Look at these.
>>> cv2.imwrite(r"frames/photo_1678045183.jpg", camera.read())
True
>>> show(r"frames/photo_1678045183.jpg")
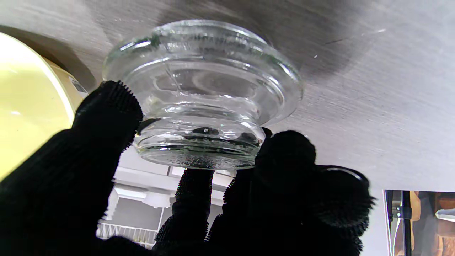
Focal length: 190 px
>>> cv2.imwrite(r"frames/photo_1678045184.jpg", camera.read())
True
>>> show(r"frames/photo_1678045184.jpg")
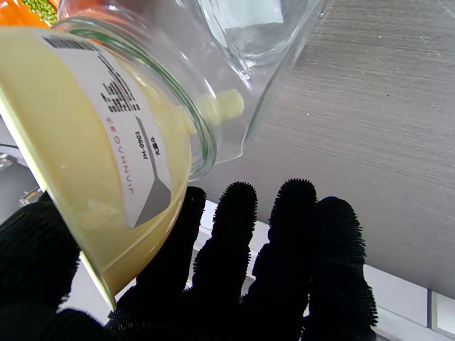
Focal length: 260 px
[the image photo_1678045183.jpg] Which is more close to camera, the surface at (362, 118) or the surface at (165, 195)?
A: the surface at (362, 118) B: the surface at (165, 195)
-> A
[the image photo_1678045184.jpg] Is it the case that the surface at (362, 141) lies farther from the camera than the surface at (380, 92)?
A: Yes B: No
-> A
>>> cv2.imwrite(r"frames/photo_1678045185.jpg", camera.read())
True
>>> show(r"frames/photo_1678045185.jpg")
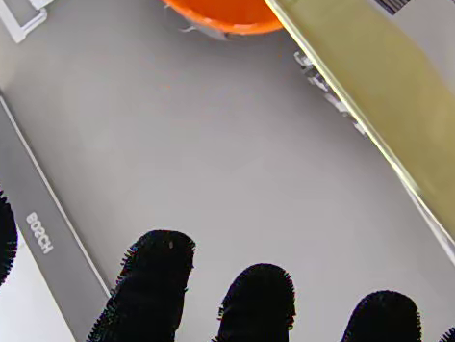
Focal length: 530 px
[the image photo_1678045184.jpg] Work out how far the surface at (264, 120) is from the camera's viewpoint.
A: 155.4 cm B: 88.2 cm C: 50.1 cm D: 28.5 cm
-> D
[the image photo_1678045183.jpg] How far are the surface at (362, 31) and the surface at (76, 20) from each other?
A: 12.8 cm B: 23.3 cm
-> A
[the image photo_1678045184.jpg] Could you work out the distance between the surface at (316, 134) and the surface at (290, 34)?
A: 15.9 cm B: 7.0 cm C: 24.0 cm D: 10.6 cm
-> D
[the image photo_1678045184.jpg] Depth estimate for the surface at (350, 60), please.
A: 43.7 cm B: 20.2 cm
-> B
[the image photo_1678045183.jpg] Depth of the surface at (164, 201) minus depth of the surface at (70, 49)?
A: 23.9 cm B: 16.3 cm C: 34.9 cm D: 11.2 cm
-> C
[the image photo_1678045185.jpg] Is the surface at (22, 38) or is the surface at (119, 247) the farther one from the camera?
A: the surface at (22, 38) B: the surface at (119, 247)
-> A
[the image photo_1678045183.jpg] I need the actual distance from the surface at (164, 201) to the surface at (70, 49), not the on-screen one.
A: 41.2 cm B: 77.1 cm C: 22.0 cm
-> A
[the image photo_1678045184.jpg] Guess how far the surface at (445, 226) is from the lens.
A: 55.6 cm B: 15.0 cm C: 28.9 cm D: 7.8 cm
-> C
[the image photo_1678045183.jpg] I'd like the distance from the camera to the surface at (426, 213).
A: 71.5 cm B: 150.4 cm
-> A
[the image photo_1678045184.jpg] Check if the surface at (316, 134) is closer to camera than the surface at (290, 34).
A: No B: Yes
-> A
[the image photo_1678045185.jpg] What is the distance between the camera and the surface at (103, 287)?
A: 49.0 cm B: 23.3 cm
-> A
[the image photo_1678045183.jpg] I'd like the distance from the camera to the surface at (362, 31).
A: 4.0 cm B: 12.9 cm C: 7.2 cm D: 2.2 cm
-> C
